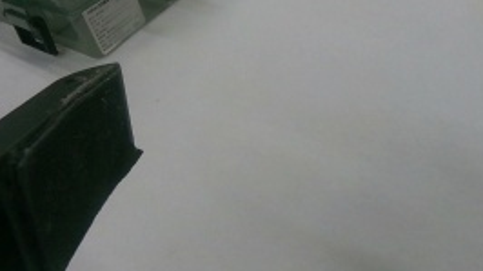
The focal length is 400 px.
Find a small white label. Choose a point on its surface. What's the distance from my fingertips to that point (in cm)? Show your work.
Where the fingertips would meet: pixel (328, 106), depth: about 11.2 cm
Small white label: pixel (115, 17), depth: about 22.5 cm
Forward = object depth - fingertip depth = 22.5 - 11.2 = 11.3 cm
Right of the fingertips: about -11.3 cm
Down from the fingertips: about -4.4 cm
Straight-line distance = sqrt(forward^2 + right^2 + down^2) = sqrt(11.3^2 + (-11.3)^2 + (-4.4)^2) = 16.6 cm
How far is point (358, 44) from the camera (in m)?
0.225
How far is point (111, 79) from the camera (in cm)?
8.1
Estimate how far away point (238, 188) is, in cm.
16.3
